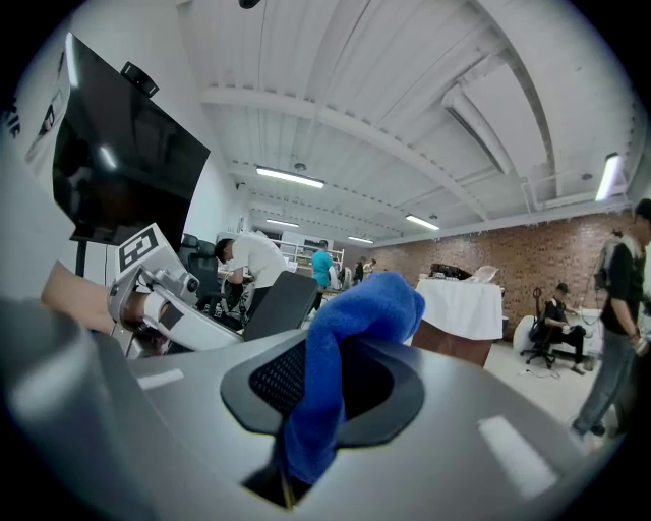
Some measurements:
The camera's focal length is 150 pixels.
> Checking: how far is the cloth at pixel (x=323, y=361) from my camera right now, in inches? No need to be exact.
3 in.
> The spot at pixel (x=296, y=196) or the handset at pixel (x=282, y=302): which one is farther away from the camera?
The spot at pixel (x=296, y=196).
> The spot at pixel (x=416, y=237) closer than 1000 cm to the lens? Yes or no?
Yes.
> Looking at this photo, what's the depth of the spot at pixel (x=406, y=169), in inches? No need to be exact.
92 in.
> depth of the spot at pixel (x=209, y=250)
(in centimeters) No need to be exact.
132 cm.
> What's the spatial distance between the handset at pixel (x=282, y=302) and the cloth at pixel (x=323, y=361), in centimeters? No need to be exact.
8 cm.
